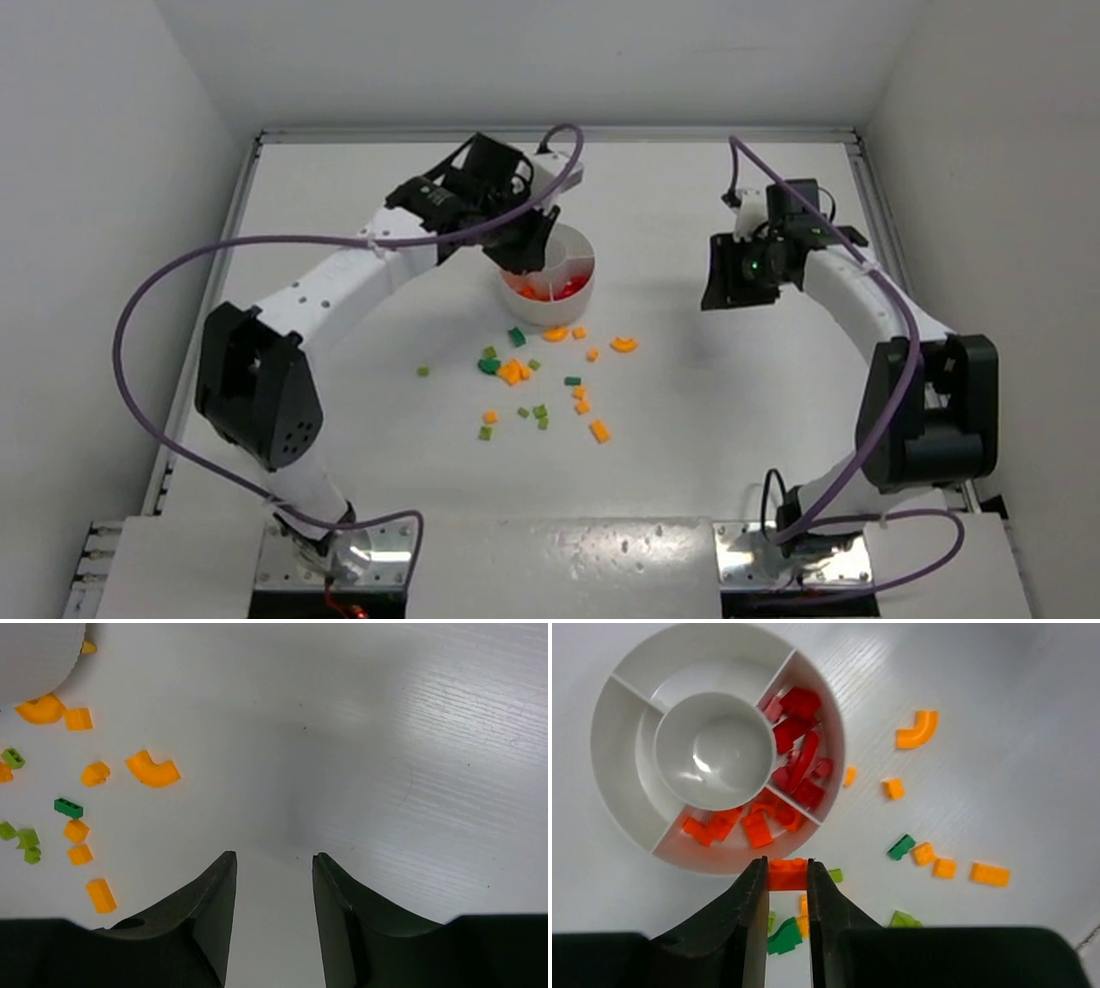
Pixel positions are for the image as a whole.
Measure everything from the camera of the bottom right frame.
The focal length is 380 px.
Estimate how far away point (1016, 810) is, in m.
0.339
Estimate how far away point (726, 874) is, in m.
0.231
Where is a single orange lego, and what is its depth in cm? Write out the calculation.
Location: (788, 872)
Edges: (787, 860), (787, 890)
Apparent span = 890 − 860 = 30 px
True span ≈ 1.2 cm
Distance from the camera = focal length × true span ÷ apparent span = 380 × 1.2 ÷ 30 = 15.2 cm
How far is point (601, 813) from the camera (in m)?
0.306
